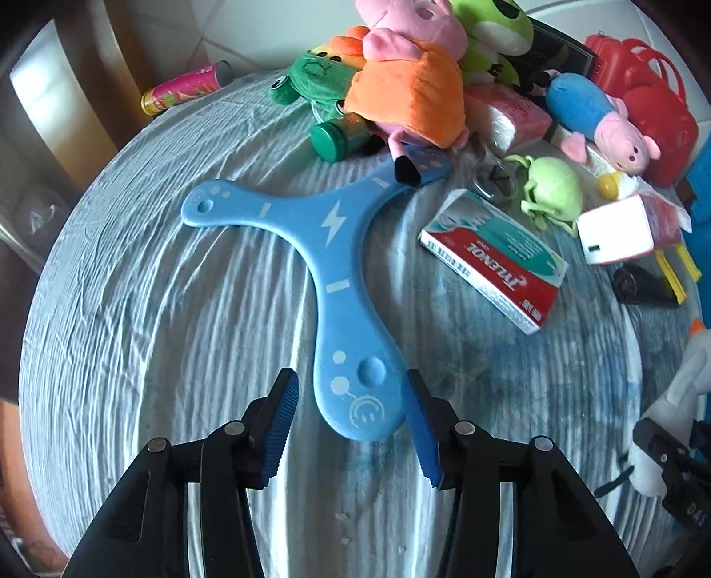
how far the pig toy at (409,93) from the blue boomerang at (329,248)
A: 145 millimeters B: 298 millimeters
A
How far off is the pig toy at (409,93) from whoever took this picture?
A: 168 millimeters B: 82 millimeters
A
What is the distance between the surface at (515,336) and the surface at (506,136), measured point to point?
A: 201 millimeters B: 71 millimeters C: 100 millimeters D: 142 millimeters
A
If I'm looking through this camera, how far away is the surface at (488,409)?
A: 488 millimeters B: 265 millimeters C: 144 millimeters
C
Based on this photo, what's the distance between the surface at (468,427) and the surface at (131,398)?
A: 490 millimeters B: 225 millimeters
B
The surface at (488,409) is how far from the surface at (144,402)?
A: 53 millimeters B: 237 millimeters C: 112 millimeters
B
